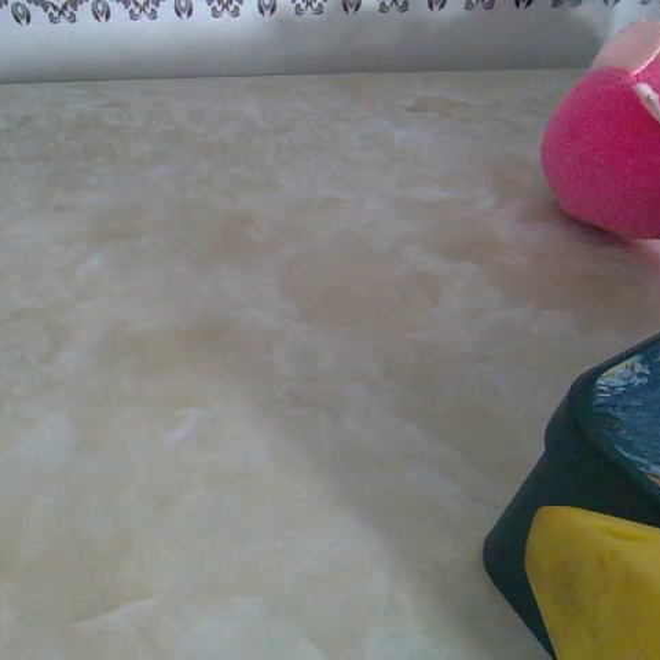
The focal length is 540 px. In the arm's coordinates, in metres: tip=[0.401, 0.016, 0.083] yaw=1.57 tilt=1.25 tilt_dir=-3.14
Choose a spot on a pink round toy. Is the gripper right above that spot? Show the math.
Pink round toy: pixel (622, 147)
Going straight down, the gripper lands at: (259, 650)
Offset right in the picture ~ 0.146 m
Offset up in the picture ~ 0.164 m
Picture right, in the arm's axes = (cos(yaw), sin(yaw)) = (cos(1.57), sin(1.57)) = (0.001, 1.000)
Picture up, in the arm's axes = (-sin(yaw), cos(yaw)) = (-1.000, 0.001)
Move = offset right * picture right + offset up * picture up = 0.146 * (0.001, 1.000) + 0.164 * (-1.000, 0.001) = (-0.164, 0.146) m
New position = tip + move = (0.401, 0.016) + (-0.164, 0.146) = (0.237, 0.162) m
Distance to move = sqrt((-0.164)**2 + 0.146**2) = 0.220 m
Lined up (within 0.02 m)? 0.220 >= 0.02, so no
